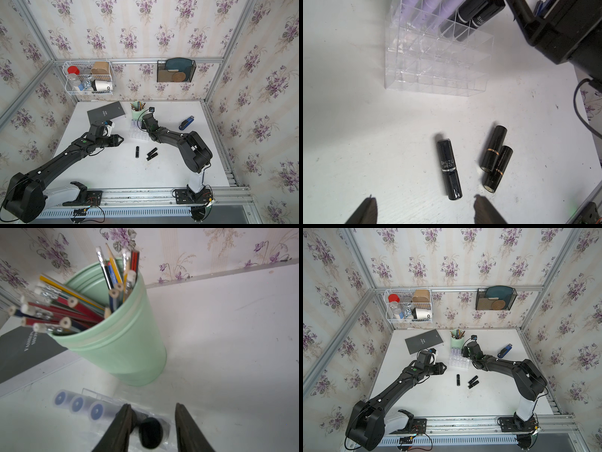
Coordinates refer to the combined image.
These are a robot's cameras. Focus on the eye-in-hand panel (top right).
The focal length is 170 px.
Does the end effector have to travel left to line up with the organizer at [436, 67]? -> no
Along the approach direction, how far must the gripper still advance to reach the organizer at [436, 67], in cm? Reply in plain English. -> The fingertips would draw even with the organizer at [436, 67] after a forward move of 20.0 cm.
